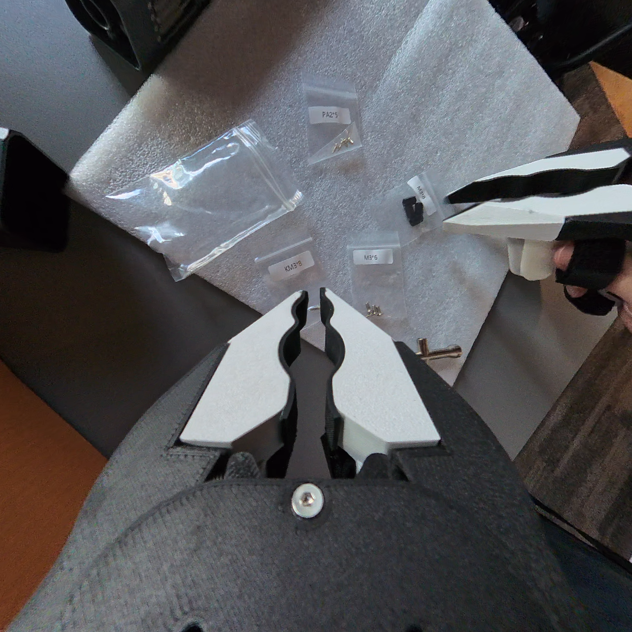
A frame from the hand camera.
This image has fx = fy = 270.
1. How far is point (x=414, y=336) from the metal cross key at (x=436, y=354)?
2.1 cm.
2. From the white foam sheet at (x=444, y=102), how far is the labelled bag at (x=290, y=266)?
18.1 cm.
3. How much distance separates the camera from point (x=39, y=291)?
14.1 cm.
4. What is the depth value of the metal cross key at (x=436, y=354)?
20.1 cm.
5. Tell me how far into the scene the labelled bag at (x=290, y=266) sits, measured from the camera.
17.4 cm.
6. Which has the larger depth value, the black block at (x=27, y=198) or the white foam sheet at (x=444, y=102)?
The white foam sheet.
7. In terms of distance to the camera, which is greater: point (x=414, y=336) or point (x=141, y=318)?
Point (x=414, y=336).
